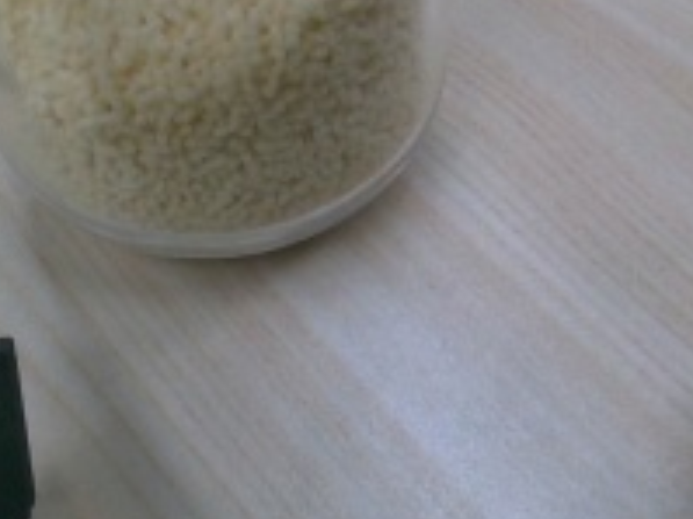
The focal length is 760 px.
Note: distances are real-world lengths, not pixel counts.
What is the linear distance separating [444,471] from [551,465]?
1.9cm

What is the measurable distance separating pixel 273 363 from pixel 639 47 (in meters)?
0.116

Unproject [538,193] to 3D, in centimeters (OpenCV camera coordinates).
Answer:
(4.0, -1.4, 16.2)

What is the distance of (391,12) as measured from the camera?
124 mm

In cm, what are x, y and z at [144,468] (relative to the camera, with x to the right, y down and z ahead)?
(-3.6, 3.7, 13.0)

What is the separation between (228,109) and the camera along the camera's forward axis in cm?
12.0

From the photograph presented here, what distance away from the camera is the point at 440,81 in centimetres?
16.3

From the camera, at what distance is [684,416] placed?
5.32 inches

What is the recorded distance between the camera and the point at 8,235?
15.7cm

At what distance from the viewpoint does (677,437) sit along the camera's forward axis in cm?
13.3

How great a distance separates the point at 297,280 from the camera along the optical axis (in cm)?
15.1

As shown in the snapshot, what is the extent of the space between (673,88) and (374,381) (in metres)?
0.100

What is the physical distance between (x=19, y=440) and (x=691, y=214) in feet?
0.439

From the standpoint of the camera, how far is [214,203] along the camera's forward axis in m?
0.134

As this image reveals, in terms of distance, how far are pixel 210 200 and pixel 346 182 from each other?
0.025m

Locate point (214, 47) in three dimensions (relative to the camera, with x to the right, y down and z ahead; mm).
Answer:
(-20, -31, 114)

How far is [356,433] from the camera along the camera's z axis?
134mm

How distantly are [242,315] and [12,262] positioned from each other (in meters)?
0.050
